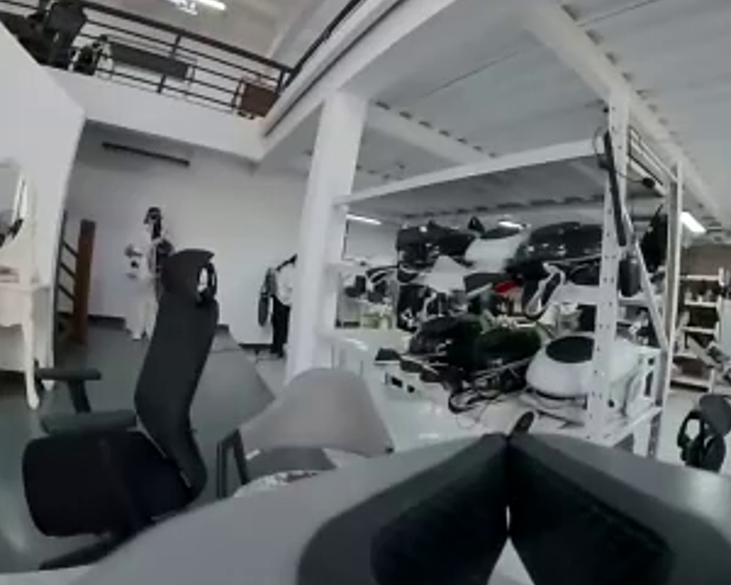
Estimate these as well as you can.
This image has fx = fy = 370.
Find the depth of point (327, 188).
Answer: 2.54 m
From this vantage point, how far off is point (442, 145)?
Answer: 3.52 m
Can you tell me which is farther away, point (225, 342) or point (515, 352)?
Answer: point (225, 342)
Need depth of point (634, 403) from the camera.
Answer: 1.00 m
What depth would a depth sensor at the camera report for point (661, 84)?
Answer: 1.63 m
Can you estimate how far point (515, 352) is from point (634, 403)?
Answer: 0.48 m
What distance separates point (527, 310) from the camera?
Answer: 0.95 m
